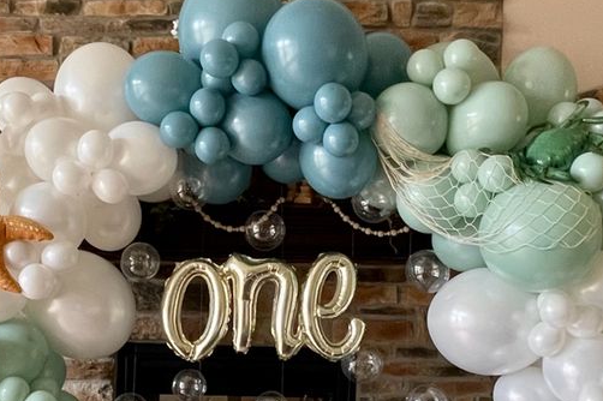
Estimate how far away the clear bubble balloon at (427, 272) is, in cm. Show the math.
Edges: (410, 256), (441, 287)
Actual size ~ 11.1 cm
Size in the image = sqrt((441 - 410)**2 + (287 - 256)**2) = 44 px
Focal length ~ 880 px
Depth = focal length * actual size / size in the image = 880 * 11.1 / 44 = 222.0 cm
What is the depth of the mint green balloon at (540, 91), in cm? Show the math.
Edges: (511, 60), (545, 122)
Actual size ~ 17.0 cm
Size in the image = sqrt((545 - 511)**2 + (122 - 60)**2) = 71 px
Depth = focal length * actual size / size in the image = 880 * 17.0 / 71 = 210.7 cm
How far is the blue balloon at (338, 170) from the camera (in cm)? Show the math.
Edges: (302, 176), (378, 161)
Actual size ~ 17.9 cm
Size in the image = sqrt((378 - 302)**2 + (176 - 161)**2) = 77 px
Depth = focal length * actual size / size in the image = 880 * 17.9 / 77 = 204.6 cm
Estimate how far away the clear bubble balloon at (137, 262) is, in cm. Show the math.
Edges: (140, 241), (140, 283)
Actual size ~ 10.2 cm
Size in the image = 283 - 241 = 42 px
Depth = focal length * actual size / size in the image = 880 * 10.2 / 42 = 213.7 cm
